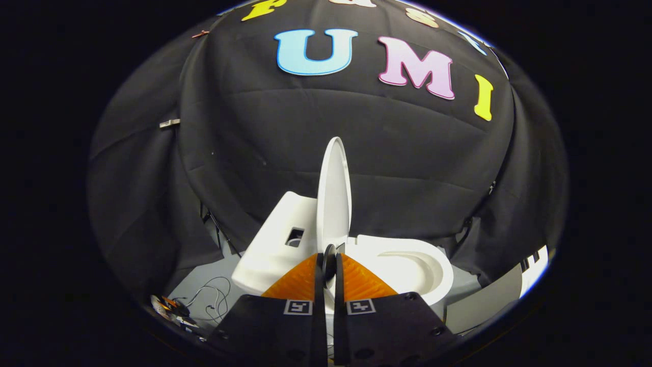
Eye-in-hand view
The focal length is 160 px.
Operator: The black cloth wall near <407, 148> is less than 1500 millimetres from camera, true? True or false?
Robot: true
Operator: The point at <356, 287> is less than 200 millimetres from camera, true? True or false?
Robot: true
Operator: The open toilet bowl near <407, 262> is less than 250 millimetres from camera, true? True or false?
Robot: false
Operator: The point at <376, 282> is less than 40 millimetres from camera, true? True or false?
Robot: false
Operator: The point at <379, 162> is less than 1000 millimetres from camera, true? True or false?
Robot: true
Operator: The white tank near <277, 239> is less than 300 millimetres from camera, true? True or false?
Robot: false
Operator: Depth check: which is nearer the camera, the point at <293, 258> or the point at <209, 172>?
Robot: the point at <293, 258>
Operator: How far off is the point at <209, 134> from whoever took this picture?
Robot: 705 millimetres
